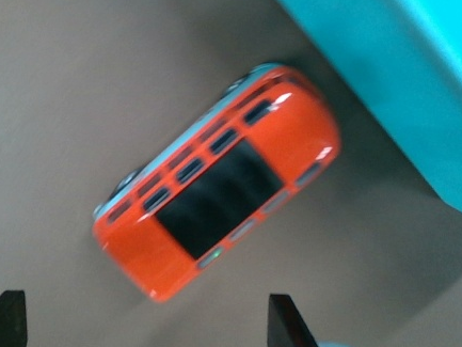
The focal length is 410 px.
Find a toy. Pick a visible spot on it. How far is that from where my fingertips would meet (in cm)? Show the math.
Where the fingertips would meet: pixel (150, 302), depth ~ 16.4 cm
Toy: pixel (178, 211), depth ~ 17.0 cm
Forward = object depth - fingertip depth = 17.0 - 16.4 = 0.6 cm
Right of the fingertips ~ 1.1 cm
Down from the fingertips ~ -3.5 cm
Total distance = sqrt(forward**2 + right**2 + down**2) = sqrt(0.6**2 + 1.1**2 + (-3.5)**2) = 3.7 cm
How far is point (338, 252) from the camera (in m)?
0.24
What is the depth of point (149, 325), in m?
0.24
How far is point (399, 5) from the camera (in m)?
0.12
